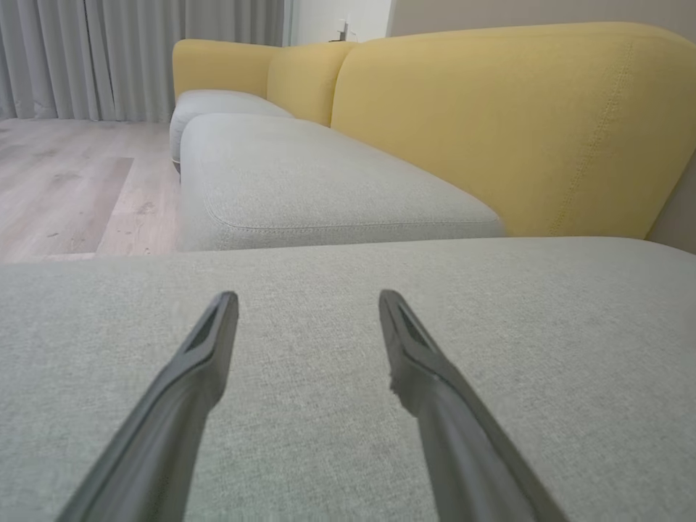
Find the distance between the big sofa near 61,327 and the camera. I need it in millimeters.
Maybe 193 mm.
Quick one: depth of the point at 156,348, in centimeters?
Approximately 18.9 cm.
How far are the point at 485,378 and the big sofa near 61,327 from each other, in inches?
They're about 10.0 in apart.
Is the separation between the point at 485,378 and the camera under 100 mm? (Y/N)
N.
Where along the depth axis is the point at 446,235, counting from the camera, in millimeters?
About 615 mm.
